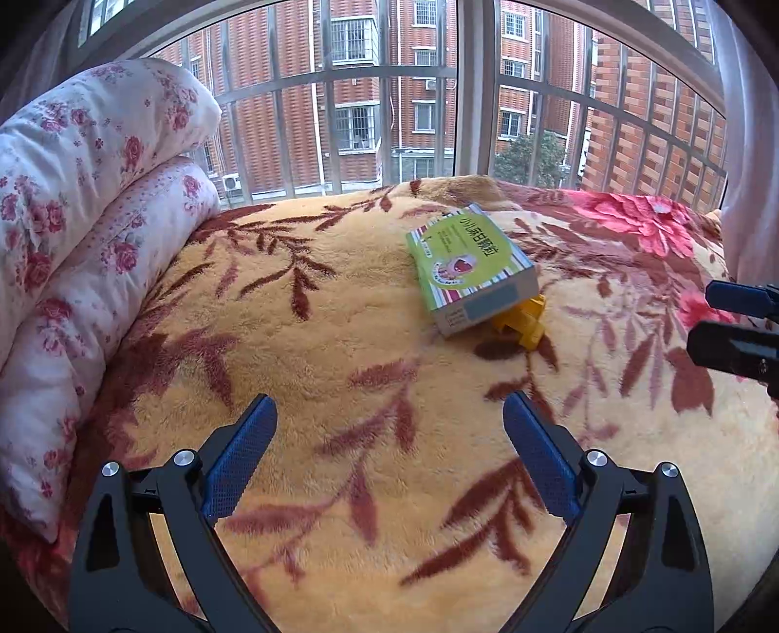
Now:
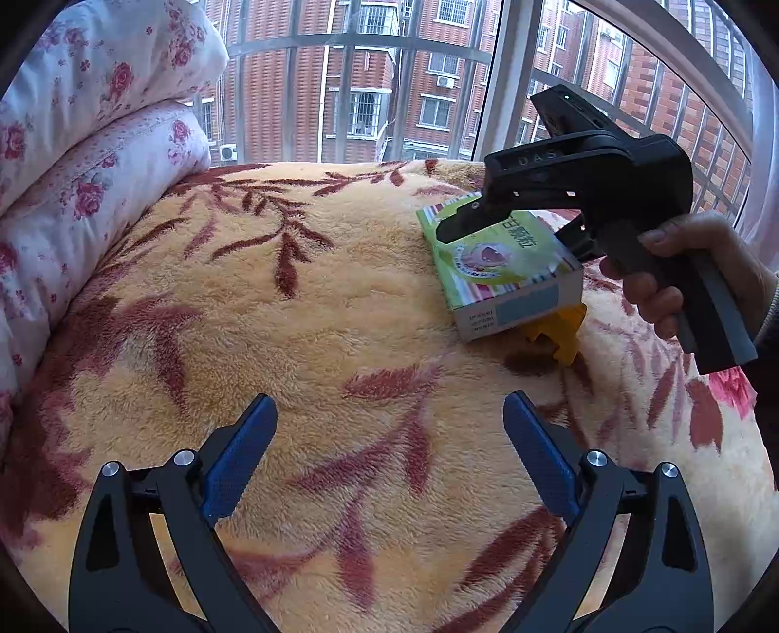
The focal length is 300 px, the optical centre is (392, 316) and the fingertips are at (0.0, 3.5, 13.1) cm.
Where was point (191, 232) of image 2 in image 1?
[218, 275]
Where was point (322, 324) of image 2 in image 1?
[330, 336]
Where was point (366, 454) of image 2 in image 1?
[367, 425]
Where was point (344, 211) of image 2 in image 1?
[342, 242]
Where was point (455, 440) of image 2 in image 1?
[434, 411]
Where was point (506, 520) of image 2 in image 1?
[479, 472]
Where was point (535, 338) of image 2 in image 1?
[501, 328]
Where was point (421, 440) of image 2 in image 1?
[407, 413]
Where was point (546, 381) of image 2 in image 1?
[512, 362]
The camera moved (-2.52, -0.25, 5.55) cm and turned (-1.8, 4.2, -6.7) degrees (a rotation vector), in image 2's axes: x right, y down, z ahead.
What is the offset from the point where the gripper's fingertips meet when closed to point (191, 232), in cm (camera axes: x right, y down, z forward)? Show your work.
Same point in image 1: (218, 275)
Lens distortion: too large to triangulate
Depth ≈ 21.6 cm
Right of the camera ≈ -17.9 cm
Down from the camera ≈ -7.5 cm
From the fingertips = (right, down, depth) - fingertips = (-17.9, -7.5, 21.6) - (0.0, 3.5, 13.1) = (-17.9, -11.0, 8.5) cm
Is that point where the fingertips would close? no
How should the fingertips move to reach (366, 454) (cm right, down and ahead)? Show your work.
Same point in image 1: (367, 425)
Lens distortion: too large to triangulate
Depth ≈ 12.8 cm
Right of the camera ≈ -1.2 cm
Down from the camera ≈ 6.3 cm
From the fingertips = (right, down, depth) - fingertips = (-1.2, 6.3, 12.8) - (0.0, 3.5, 13.1) = (-1.2, 2.8, -0.3) cm
Is that point where the fingertips would close? no
